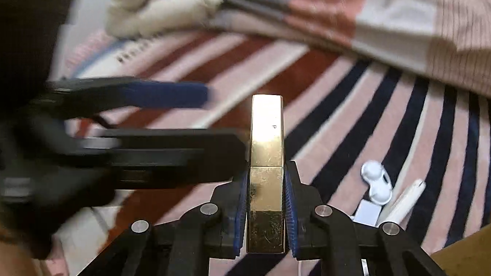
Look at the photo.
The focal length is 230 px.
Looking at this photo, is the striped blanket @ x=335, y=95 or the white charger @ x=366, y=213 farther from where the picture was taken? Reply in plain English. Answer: Of the striped blanket @ x=335, y=95 and the white charger @ x=366, y=213, the more remote from the camera is the striped blanket.
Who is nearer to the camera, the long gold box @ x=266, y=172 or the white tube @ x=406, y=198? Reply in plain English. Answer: From the camera's viewpoint, the closer of the long gold box @ x=266, y=172 and the white tube @ x=406, y=198 is the long gold box.
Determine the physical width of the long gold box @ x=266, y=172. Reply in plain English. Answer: A grasp on the long gold box @ x=266, y=172 requires a jaw opening of about 0.016 metres.
